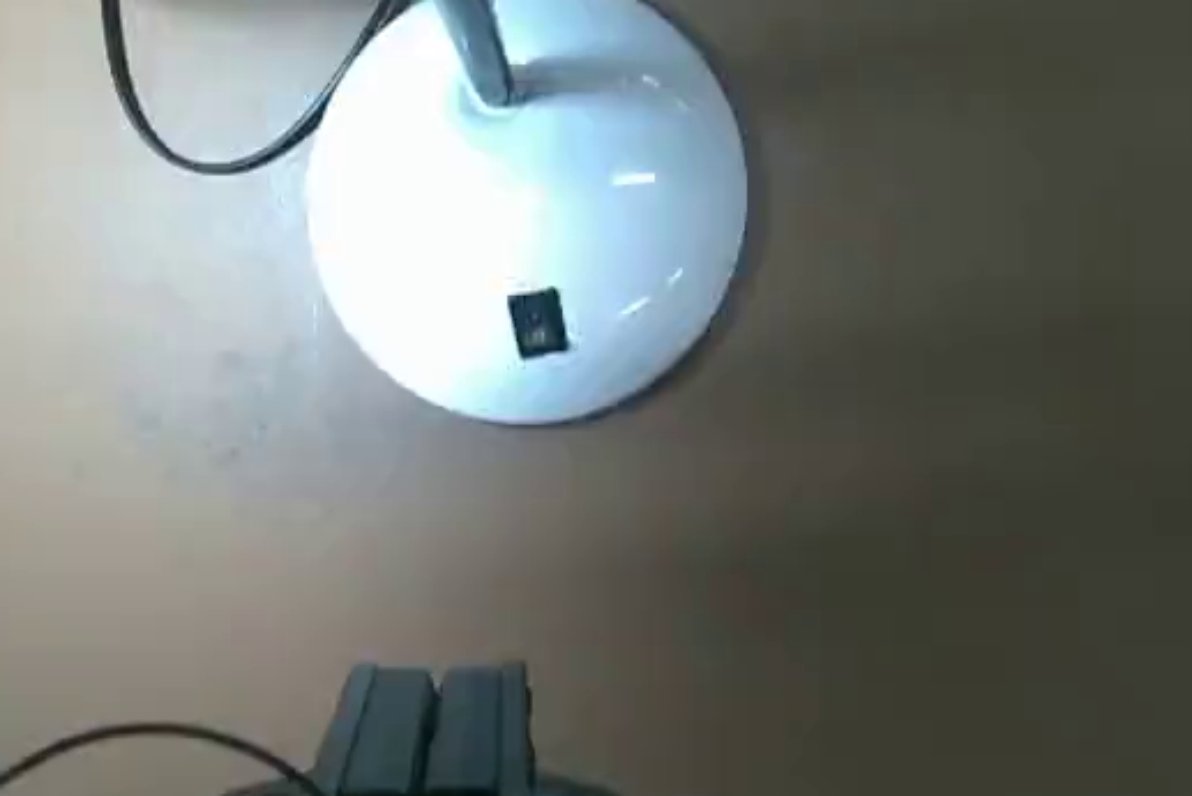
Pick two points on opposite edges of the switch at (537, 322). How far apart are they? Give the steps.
Physical size ≈ 2.0 cm
Opposite edges: (531, 292), (544, 353)
Size in pixels = √((544 - 531)² + (353 - 292)²) = 62 px
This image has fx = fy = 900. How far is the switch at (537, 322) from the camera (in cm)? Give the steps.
Depth = focal length · physical size / size in pixels = 900 · 2.0 / 62 = 29.0 cm
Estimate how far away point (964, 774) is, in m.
0.303
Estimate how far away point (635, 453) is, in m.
0.299
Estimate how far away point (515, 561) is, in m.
0.309
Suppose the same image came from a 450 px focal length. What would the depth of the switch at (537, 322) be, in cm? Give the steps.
Depth = focal length · physical size / size in pixels = 450 · 2.0 / 62 = 14.5 cm
